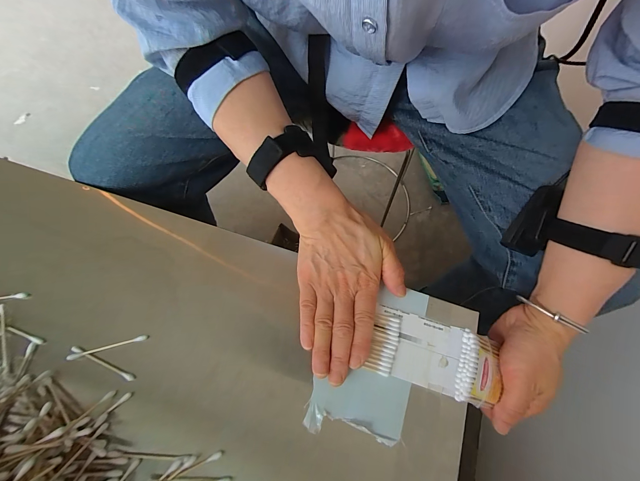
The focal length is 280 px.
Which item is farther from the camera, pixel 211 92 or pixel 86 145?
pixel 86 145

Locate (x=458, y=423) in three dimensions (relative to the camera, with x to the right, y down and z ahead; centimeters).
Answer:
(12.5, 16.5, 25.6)

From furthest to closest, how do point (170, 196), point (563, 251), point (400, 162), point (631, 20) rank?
point (400, 162) → point (170, 196) → point (563, 251) → point (631, 20)

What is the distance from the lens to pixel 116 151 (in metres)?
0.347

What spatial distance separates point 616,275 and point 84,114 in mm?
1520

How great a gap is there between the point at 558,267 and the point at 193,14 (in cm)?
39.1

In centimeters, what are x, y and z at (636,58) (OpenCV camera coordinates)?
(22.6, -13.0, 20.3)

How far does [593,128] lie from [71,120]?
148.8 centimetres

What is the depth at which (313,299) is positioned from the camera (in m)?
0.282

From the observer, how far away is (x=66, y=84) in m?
1.132

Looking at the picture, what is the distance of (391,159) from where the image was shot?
90.2cm

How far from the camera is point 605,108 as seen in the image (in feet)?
0.821

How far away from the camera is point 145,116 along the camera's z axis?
1.136ft

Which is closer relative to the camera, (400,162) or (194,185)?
(194,185)

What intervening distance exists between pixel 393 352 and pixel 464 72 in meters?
0.304

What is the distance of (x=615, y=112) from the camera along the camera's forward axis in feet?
0.794

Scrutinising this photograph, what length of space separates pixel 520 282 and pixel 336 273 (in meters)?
0.251

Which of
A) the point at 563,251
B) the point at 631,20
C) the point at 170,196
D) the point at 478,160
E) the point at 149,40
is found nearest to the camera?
the point at 631,20

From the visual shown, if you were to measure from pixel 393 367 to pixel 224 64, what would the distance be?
319mm

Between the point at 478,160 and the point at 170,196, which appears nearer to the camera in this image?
the point at 478,160

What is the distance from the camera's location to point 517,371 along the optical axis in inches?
10.24

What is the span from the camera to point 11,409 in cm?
26.4

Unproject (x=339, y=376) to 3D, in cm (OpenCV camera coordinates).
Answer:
(1.7, 12.2, 25.7)
